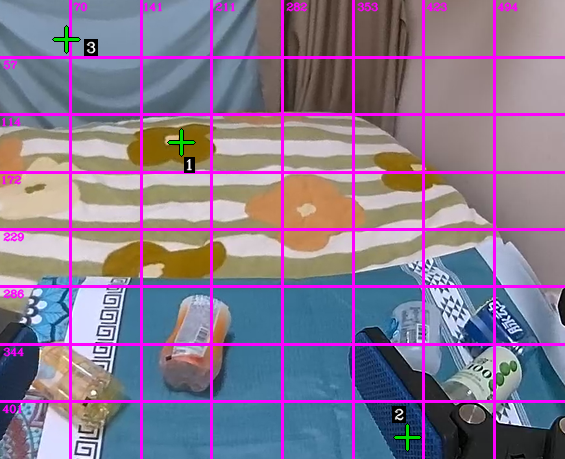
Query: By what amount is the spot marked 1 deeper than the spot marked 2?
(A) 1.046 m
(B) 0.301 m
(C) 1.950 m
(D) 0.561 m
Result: A
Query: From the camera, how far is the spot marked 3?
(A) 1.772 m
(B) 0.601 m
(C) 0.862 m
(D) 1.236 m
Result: D
